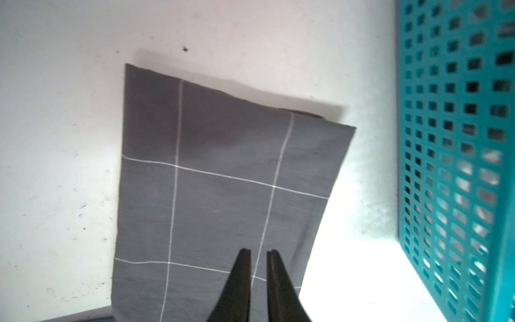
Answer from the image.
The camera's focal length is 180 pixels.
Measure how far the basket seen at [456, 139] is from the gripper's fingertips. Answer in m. 0.136 m
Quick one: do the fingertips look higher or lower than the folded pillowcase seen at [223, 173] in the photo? lower
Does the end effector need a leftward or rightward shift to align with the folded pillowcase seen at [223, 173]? left
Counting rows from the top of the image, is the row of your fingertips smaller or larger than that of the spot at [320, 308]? smaller
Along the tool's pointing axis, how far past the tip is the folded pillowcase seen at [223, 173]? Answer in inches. 3.0 in
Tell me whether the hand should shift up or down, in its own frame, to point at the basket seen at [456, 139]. up
